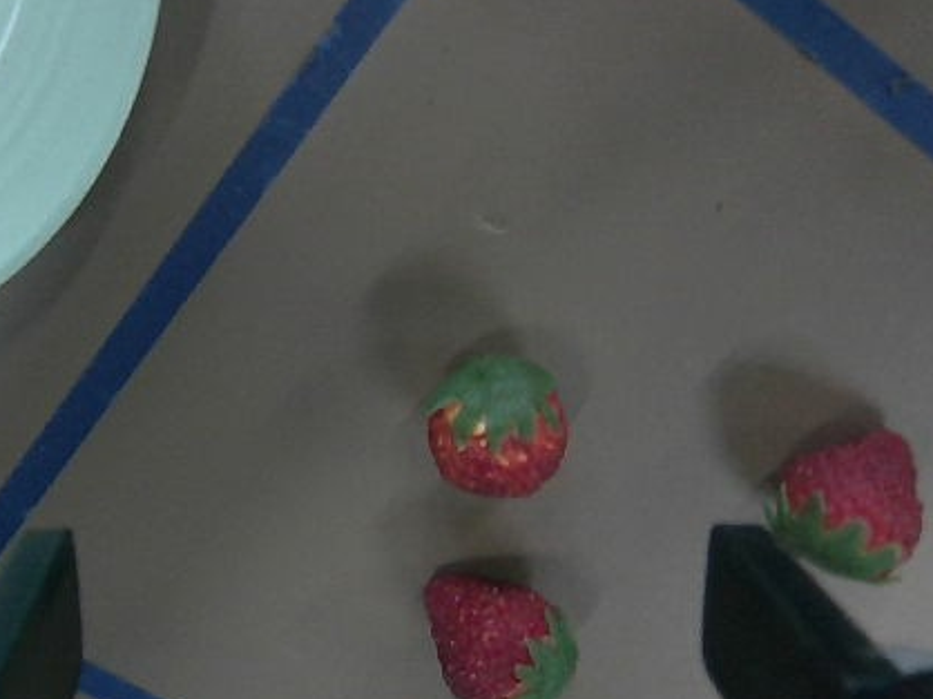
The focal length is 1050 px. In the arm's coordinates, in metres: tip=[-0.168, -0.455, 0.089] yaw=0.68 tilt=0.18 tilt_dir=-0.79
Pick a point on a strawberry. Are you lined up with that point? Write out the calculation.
Strawberry: pixel (847, 512)
Spot straight below the gripper: (362, 317)
Offset right in the image ~ 0.107 m
Offset up in the image ~ -0.041 m
Image right, in the arm's axes = (cos(yaw), sin(yaw)) = (cos(0.68), sin(0.68)) = (0.778, 0.629)
Image up, in the arm's axes = (-sin(yaw), cos(yaw)) = (-0.629, 0.778)
Move = offset right * image right + offset up * image up = 0.107 * (0.778, 0.629) + (-0.041) * (-0.629, 0.778) = (0.109, 0.035) m
New position = tip + move = (-0.168, -0.455) + (0.109, 0.035) = (-0.059, -0.420) m
Length of the move = sqrt(0.109**2 + 0.035**2) = 0.114 m
Lined up (within 0.02 m)? 0.114 >= 0.02, so no
